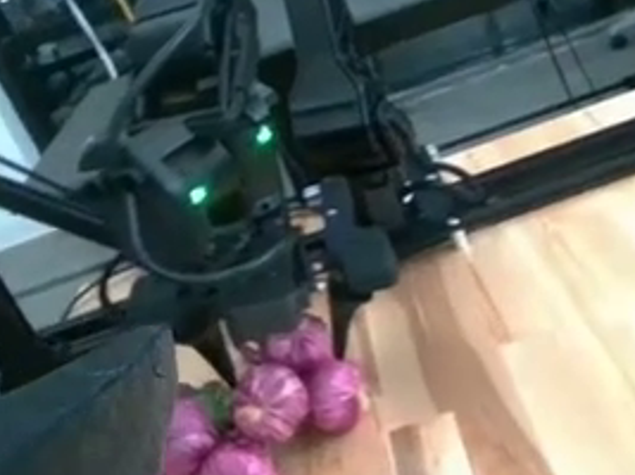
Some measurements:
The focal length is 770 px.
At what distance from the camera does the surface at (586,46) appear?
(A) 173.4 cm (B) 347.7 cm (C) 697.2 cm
(B)
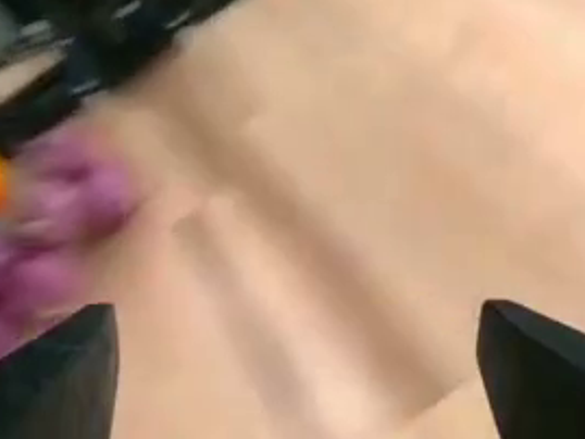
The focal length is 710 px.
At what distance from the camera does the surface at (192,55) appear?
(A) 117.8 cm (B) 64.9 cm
(B)
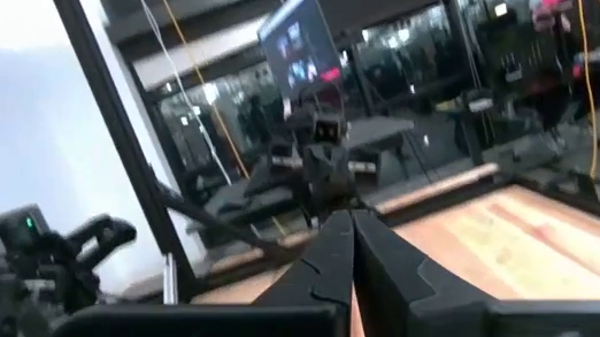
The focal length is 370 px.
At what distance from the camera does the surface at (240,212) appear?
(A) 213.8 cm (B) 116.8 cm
(B)
